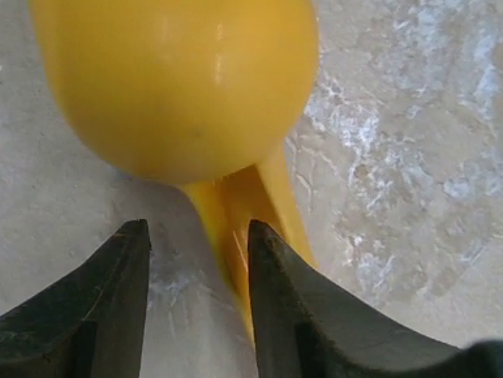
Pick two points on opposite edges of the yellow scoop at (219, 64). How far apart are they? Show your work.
Actual size ≈ 5.3 cm
Endpoints: (59, 105), (316, 40)
Size in the image = √((316 - 59)² + (105 - 40)²) = 265 px
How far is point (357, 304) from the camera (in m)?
0.09
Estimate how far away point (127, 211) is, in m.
0.16
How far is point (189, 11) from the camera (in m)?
0.10
